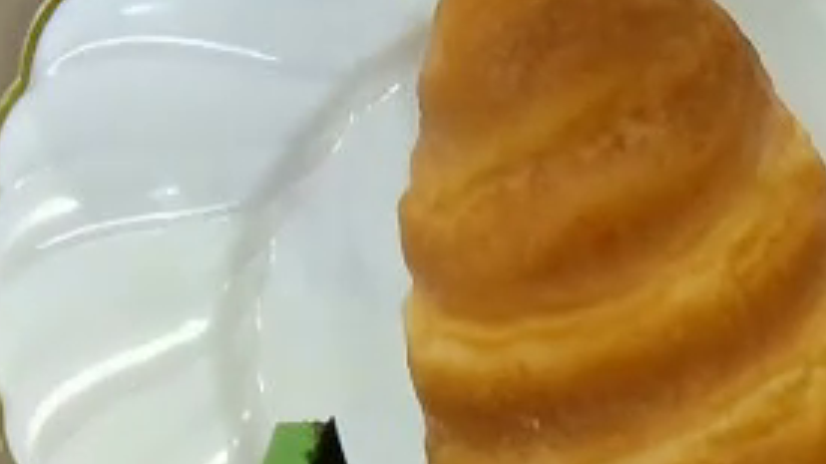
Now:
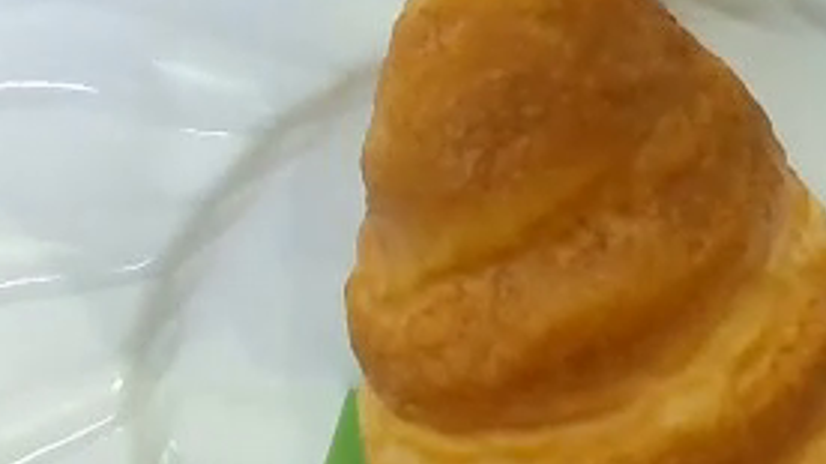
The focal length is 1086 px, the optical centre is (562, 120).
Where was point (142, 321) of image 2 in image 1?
[233, 252]
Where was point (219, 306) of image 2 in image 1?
[303, 237]
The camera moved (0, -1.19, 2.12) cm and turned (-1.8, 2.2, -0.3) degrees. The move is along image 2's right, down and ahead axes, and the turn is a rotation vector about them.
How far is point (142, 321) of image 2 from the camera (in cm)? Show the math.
Same point in image 1: (233, 252)
Lens distortion: too large to triangulate
Depth by eye: about 13.2 cm
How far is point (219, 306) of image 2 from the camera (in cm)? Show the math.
Same point in image 1: (303, 237)
Lens distortion: too large to triangulate
Depth by eye: about 13.3 cm
